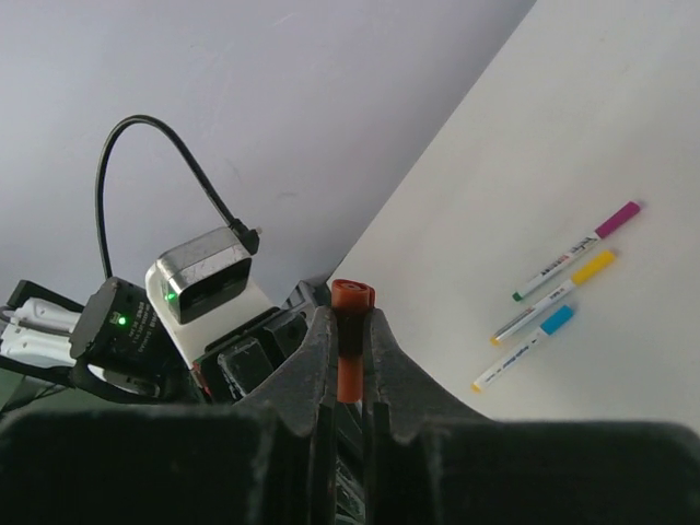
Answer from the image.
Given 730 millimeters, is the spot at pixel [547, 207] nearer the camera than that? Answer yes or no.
Yes.

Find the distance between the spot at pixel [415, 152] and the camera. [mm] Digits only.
802

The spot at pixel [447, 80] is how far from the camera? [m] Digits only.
0.754

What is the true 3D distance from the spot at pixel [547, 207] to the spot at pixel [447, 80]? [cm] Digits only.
34.5

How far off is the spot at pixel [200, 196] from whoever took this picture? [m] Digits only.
0.738

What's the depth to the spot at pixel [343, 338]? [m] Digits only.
0.115

